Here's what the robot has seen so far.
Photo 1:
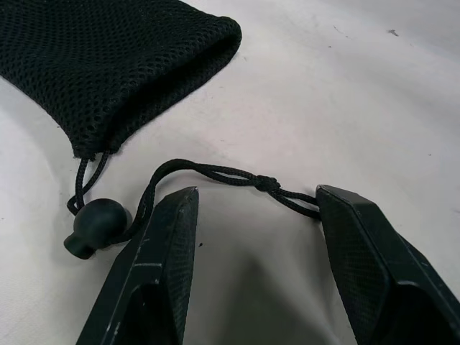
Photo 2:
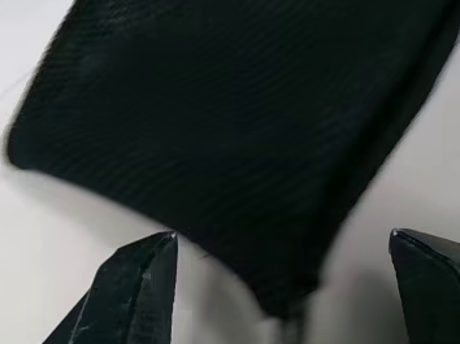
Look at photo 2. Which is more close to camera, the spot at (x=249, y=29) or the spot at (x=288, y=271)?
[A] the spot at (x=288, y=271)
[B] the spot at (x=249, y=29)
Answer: [A] the spot at (x=288, y=271)
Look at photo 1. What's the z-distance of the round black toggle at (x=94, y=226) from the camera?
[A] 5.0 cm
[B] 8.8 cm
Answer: [B] 8.8 cm
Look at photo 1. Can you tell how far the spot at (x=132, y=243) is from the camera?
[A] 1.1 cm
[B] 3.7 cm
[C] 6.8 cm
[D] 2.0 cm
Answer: [C] 6.8 cm
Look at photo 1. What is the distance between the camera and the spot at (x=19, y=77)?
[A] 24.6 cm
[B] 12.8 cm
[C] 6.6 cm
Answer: [B] 12.8 cm
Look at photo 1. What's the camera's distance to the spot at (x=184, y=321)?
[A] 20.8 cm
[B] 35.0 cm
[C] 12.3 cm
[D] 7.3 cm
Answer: [D] 7.3 cm
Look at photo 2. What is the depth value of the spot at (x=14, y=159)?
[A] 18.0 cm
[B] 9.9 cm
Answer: [A] 18.0 cm
